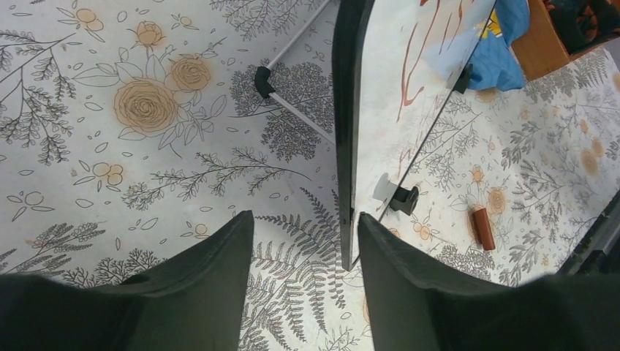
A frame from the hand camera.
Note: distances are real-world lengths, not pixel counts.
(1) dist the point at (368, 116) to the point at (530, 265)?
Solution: Looks like 35.2 cm.
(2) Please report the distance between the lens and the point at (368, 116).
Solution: It's 10.5 cm away.
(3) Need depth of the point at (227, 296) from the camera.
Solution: 11.2 cm or so.
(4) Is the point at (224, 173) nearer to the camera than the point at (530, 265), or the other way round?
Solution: Going with the point at (224, 173).
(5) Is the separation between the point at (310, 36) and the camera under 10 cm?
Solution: no
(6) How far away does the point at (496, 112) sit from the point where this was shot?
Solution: Looks like 37.8 cm.
